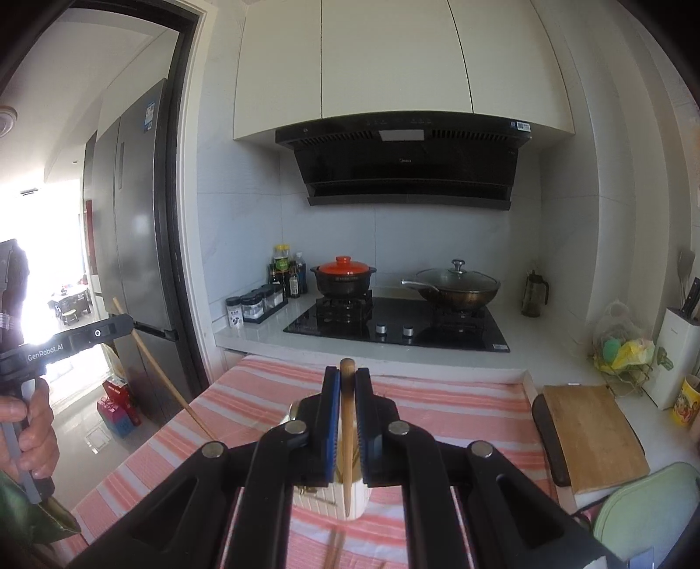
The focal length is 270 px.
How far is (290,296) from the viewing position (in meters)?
1.272

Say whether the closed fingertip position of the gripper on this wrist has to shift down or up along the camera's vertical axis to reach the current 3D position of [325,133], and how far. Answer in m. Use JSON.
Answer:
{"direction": "up", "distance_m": 0.607}

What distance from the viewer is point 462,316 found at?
86.8 cm

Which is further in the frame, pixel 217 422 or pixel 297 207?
pixel 297 207

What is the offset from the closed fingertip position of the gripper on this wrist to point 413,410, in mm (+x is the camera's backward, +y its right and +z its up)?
(-462, 160, -221)

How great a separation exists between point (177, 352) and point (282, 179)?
95.8 cm

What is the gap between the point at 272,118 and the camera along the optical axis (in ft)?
2.594

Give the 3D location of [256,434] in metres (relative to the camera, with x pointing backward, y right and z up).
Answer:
(-0.520, -0.196, -0.292)

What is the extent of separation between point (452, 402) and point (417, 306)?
0.558 metres

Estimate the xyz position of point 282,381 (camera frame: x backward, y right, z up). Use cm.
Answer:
(-71.8, -17.6, -22.2)

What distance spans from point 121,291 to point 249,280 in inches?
28.05

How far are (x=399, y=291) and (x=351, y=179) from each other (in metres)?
0.553

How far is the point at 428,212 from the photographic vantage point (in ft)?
3.633

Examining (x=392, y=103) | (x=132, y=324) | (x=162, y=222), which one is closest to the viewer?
(x=132, y=324)

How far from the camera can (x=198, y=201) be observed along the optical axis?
760mm

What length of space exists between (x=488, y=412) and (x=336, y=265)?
71.3 centimetres

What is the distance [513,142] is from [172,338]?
4.822 feet

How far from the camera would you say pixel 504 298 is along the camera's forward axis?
1099 millimetres

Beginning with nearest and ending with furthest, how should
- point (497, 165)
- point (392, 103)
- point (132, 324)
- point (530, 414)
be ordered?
point (132, 324), point (530, 414), point (392, 103), point (497, 165)

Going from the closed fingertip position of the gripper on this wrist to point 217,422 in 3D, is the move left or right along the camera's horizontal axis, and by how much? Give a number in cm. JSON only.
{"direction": "left", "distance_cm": 30.8}

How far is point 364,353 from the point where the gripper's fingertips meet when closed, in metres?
0.648

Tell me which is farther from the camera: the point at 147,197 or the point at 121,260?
the point at 121,260

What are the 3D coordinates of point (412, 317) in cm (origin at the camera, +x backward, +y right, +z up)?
(-100.7, 25.7, -5.5)

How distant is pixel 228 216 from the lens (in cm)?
92.3

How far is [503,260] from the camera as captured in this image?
1056 mm

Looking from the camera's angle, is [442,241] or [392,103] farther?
[442,241]

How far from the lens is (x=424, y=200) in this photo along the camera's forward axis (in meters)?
1.017
